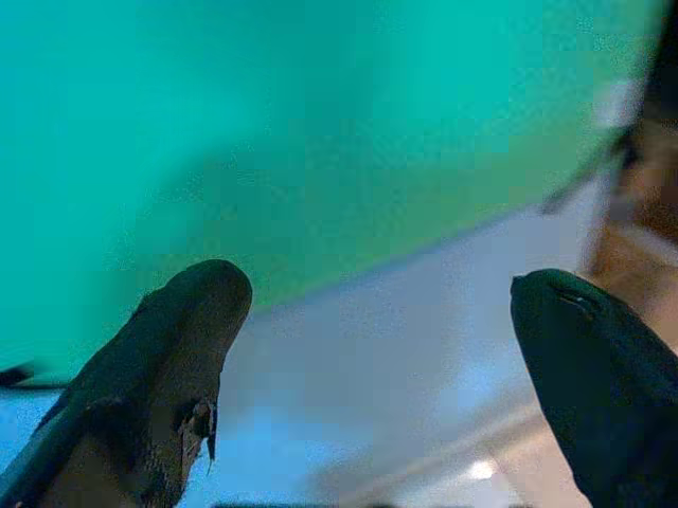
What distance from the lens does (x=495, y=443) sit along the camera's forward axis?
31.88 inches

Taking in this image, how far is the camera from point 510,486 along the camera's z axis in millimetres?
774
